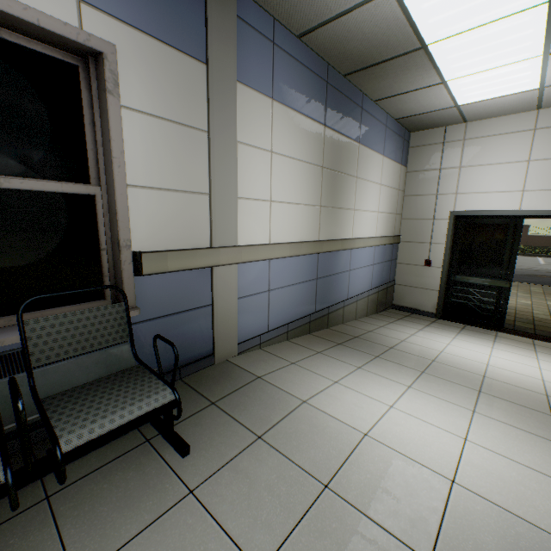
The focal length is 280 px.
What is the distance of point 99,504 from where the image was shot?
1.35 meters

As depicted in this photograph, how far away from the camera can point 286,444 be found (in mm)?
1742

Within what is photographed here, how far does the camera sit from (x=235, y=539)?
4.00ft

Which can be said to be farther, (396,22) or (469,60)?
(469,60)

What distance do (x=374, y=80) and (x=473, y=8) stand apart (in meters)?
1.37

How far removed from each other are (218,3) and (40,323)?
264 cm

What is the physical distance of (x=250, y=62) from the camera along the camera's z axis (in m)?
2.53

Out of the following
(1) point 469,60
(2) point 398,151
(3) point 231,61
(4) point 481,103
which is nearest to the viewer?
(3) point 231,61

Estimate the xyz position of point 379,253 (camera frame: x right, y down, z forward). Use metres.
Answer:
(2.09, -0.44, 5.54)

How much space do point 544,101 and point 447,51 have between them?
2510 millimetres

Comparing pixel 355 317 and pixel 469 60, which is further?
pixel 355 317

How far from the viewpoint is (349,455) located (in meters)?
1.68

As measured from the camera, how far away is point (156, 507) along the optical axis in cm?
134

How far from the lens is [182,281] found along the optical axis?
2.33 m

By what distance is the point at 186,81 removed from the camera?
6.92 ft

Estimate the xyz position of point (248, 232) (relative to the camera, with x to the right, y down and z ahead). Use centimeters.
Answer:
(-28, -43, 281)

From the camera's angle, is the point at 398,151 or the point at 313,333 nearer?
the point at 313,333

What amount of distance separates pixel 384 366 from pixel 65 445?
9.25 ft

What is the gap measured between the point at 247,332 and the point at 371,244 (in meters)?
3.14

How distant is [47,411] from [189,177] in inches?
69.4

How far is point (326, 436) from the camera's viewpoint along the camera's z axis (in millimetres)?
1820

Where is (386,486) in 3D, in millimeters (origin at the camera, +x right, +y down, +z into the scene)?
(593, 1134, 1478)

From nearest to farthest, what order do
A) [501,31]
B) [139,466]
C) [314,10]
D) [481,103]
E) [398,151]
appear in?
1. [139,466]
2. [314,10]
3. [501,31]
4. [481,103]
5. [398,151]
